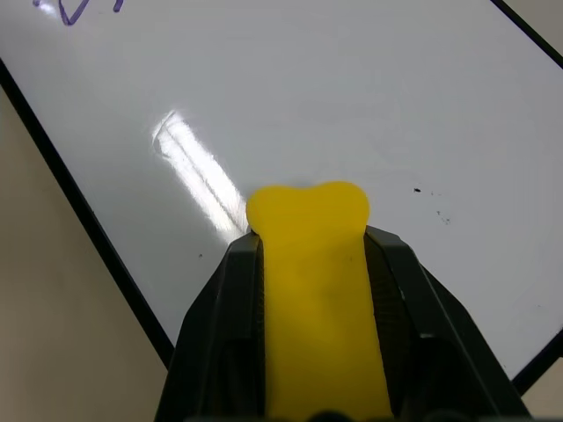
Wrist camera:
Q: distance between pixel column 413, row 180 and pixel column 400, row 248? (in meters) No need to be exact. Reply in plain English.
That's roughly 0.05 metres.
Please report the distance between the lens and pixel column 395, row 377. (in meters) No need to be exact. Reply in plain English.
The depth is 0.07 metres.
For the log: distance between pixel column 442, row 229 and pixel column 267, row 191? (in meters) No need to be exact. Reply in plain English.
It's about 0.06 metres.
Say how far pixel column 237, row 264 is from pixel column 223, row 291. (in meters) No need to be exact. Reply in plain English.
roughly 0.01 metres
